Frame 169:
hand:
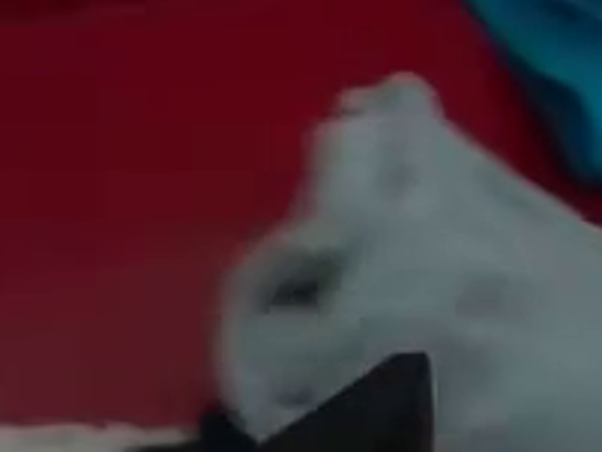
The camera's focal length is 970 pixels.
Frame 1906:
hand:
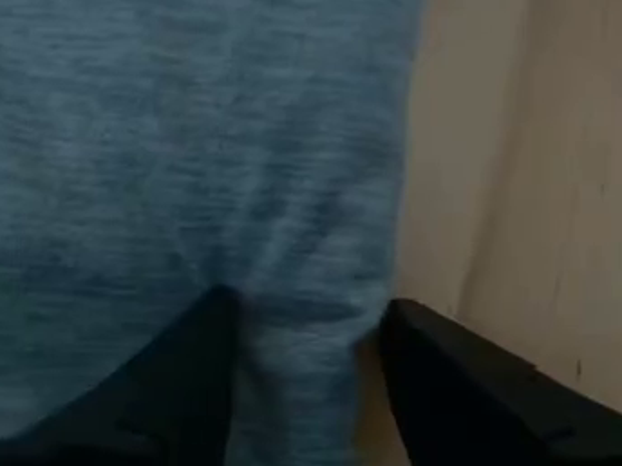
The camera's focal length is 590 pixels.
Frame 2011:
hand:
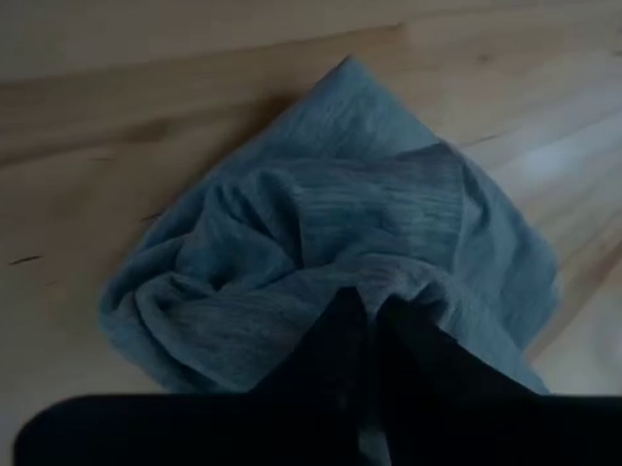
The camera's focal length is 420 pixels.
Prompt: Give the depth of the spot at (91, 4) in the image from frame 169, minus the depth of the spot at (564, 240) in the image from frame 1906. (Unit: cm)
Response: 27.3 cm

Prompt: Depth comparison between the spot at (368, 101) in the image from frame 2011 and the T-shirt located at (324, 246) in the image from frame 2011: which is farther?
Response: the spot at (368, 101) in the image from frame 2011

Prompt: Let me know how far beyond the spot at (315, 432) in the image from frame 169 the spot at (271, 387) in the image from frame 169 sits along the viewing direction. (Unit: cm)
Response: approx. 14.2 cm

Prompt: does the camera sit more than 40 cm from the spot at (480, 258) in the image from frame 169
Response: no

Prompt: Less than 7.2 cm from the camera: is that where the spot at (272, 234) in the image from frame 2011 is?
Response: no

